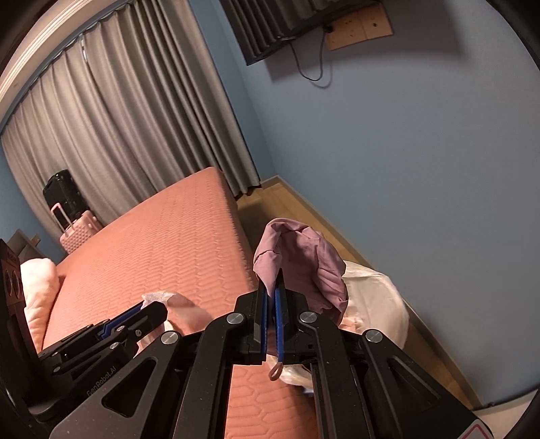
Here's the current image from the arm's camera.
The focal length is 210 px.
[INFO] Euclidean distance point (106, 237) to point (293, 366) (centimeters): 131.4
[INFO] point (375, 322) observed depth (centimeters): 38.8
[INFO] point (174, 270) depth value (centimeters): 55.9
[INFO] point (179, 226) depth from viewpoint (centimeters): 76.0
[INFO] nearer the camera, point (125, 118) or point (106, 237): point (106, 237)
